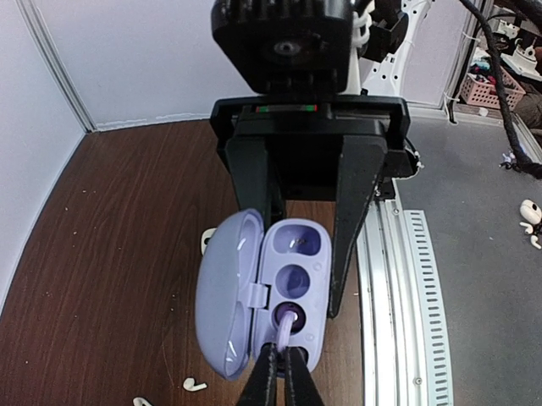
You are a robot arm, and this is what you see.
[request] What's the planar correction from the current tool axis to the white earbud located at <189, 385>, in cm? Tell me briefly.
[reply] You'd go 12.1 centimeters left and 25.5 centimeters down.
[request] How far to the left or right of where the gripper is pointing is the charging case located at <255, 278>, in cm? Tell me briefly.
[reply] Around 1.0 centimeters left.
[request] Using the camera on my hand, how far up or down is the charging case from where I point, in cm? Tell me briefly.
[reply] 1.9 centimeters up.
